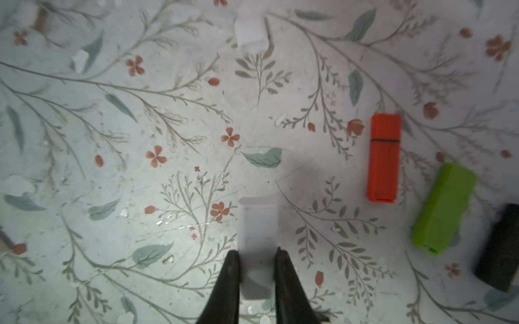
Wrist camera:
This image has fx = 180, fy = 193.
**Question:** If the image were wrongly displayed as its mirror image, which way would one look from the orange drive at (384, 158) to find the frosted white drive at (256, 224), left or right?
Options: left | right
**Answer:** right

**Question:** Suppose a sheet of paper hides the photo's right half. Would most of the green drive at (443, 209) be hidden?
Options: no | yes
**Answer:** yes

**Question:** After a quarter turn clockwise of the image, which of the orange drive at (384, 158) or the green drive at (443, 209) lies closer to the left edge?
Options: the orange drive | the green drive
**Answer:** the green drive

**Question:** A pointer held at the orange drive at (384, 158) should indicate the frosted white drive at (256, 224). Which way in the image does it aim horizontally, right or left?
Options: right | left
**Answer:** left

